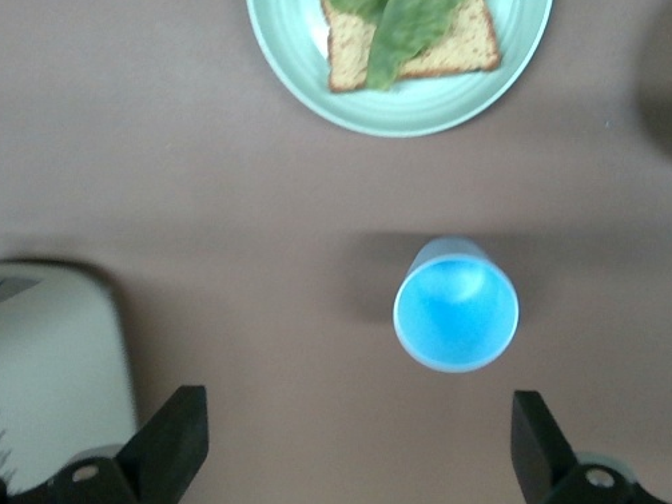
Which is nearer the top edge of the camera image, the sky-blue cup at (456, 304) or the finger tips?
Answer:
The sky-blue cup at (456, 304).
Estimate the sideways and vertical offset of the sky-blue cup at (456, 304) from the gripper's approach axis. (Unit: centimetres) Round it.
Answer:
6 cm to the right / 2 cm down.
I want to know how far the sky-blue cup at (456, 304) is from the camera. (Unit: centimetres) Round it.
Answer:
41 cm.
